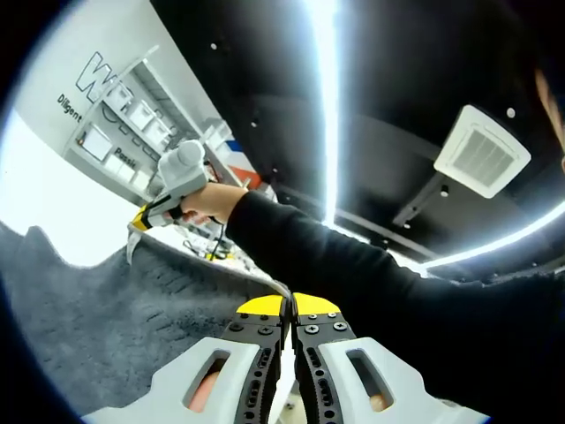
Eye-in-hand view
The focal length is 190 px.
Input: Which is farther from the spot the photo was taken from, the spot at (410, 204) or the spot at (372, 119)?
Output: The spot at (410, 204)
Input: How far into the scene is the spot at (371, 239), counting from the camera in m?
Output: 5.78 metres
Input: So how far is the spot at (224, 206) from the spot at (415, 94) in m?
Output: 2.24 metres
Input: farther from camera: the spot at (224, 206) or the spot at (300, 193)?
Output: The spot at (300, 193)
